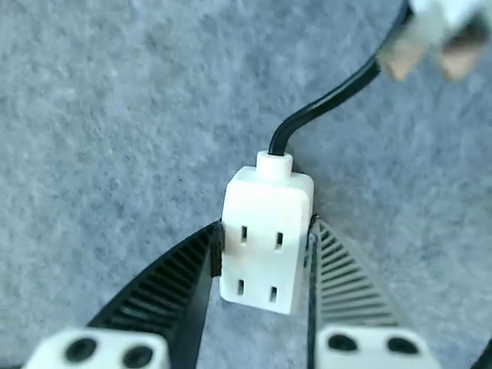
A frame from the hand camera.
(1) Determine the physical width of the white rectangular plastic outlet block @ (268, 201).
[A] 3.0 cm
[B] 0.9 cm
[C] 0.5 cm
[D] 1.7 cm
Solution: A
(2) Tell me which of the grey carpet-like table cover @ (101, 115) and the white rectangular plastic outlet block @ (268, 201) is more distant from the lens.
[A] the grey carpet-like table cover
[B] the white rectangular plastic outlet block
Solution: A
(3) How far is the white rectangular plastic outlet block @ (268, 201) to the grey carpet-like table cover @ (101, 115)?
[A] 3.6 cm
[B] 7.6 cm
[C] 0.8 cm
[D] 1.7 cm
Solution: B
